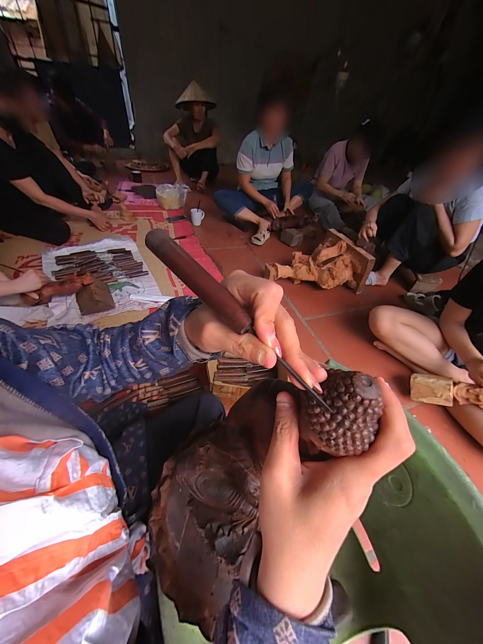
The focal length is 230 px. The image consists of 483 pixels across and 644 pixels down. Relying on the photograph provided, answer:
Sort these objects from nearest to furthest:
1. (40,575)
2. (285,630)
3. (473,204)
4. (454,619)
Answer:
(285,630) → (40,575) → (454,619) → (473,204)

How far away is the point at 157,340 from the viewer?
25.8 cm

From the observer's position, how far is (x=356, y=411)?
5.29 inches

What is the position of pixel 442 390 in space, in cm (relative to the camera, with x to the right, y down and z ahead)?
(64.9, 22.0, 75.4)

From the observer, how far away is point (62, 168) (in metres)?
1.301

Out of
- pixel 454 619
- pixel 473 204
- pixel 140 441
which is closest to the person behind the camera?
pixel 454 619

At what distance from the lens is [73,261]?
1187mm

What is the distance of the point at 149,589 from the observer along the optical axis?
0.331 m

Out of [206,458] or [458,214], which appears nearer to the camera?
[206,458]

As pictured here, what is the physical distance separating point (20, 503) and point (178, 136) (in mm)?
2586

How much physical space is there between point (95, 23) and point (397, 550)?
3067 millimetres

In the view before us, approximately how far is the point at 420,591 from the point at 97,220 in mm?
1786

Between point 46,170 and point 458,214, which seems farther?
point 46,170

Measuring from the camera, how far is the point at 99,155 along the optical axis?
2041 millimetres

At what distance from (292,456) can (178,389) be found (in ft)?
2.210

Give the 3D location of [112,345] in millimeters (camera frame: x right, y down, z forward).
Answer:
(-163, 30, 295)

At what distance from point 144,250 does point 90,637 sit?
136.5 centimetres

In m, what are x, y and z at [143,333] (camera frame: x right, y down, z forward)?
(-0.108, 0.013, 0.256)

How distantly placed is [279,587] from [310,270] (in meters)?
1.213

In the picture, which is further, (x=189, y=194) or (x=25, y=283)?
(x=189, y=194)

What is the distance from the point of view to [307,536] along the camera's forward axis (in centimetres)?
14.0

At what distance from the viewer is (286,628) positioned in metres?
0.130

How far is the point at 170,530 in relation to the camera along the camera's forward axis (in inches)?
10.54
